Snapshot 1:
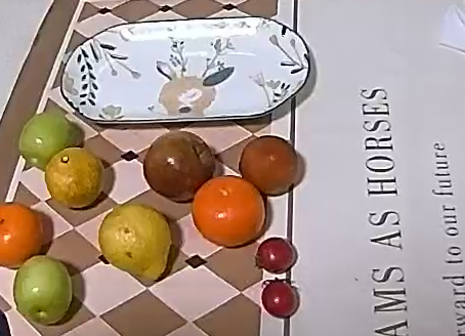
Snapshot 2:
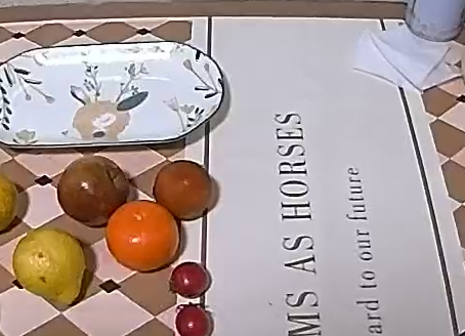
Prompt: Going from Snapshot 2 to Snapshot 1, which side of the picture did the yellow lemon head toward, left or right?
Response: right

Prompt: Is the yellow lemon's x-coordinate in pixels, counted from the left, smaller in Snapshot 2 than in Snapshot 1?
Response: yes

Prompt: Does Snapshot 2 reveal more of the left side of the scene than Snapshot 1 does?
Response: no

